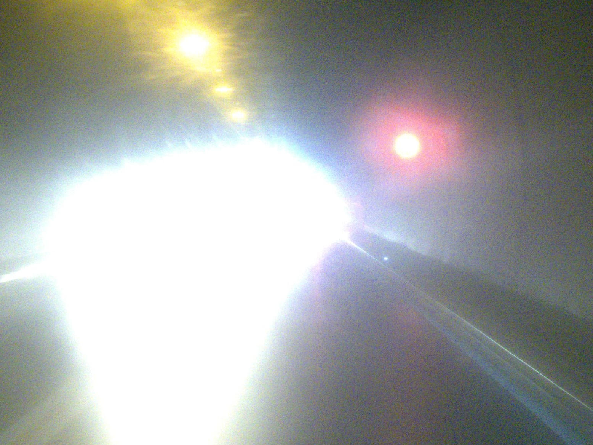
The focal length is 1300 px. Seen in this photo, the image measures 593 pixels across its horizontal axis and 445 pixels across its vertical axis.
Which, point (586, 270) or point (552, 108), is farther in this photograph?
point (552, 108)

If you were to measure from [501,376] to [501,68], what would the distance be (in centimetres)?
1120

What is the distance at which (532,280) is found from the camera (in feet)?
63.8

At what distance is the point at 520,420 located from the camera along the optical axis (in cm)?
888

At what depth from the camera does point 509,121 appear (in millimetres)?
22320

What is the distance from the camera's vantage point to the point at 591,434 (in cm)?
835

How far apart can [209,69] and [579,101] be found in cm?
1757

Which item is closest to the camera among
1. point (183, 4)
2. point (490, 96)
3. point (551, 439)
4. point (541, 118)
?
point (551, 439)

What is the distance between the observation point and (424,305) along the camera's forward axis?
746 inches

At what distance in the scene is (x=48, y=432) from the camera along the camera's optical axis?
8326 millimetres

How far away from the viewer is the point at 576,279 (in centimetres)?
1633

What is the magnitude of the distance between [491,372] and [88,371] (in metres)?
3.52

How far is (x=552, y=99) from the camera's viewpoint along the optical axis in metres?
17.9

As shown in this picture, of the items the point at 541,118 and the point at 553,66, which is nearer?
the point at 553,66

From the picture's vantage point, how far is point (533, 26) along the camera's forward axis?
1791 centimetres

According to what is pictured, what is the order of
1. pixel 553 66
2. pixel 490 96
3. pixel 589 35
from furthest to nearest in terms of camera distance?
pixel 490 96 → pixel 553 66 → pixel 589 35

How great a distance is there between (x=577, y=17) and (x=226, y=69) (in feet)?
60.1

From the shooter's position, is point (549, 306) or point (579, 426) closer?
point (579, 426)

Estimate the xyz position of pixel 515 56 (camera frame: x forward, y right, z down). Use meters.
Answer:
(19.60, 3.29, -2.48)

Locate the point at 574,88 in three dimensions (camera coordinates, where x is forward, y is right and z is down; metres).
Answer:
(16.65, 3.56, -1.70)

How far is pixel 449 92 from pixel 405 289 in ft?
26.1

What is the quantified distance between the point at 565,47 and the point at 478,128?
962 centimetres

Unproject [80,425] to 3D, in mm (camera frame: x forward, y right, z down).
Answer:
(8799, -1451, 1357)
